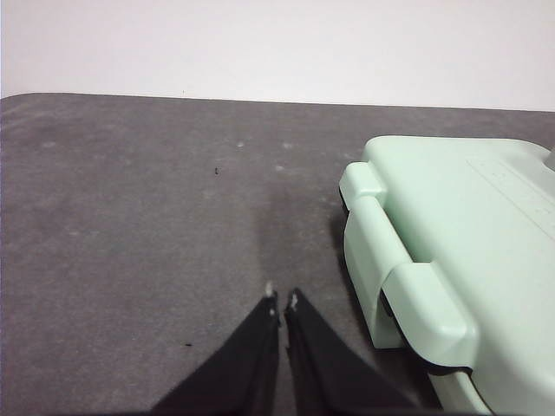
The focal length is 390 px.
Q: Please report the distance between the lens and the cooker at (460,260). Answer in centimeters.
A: 20.3 cm
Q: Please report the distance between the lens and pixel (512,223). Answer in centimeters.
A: 23.4 cm
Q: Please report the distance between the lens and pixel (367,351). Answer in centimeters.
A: 25.8 cm
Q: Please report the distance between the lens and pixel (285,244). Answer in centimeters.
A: 34.8 cm
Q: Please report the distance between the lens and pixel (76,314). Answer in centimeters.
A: 26.7 cm
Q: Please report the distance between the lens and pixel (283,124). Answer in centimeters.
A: 60.5 cm
